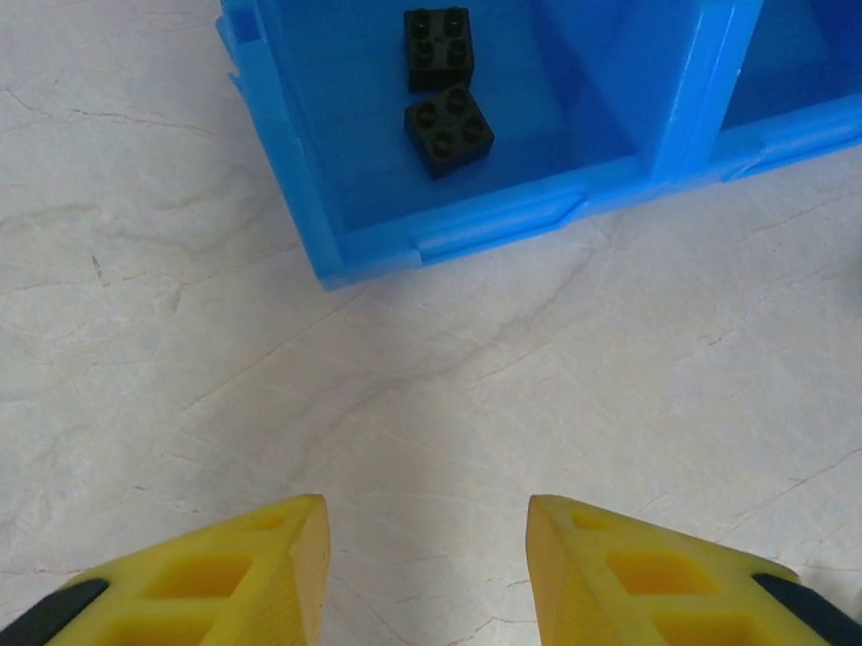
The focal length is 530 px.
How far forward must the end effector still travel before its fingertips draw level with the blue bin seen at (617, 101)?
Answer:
16.7 cm.
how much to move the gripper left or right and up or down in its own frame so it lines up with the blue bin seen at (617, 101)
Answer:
8.0 cm right; 6.0 cm up.
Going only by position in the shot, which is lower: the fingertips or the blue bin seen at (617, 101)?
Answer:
The fingertips.
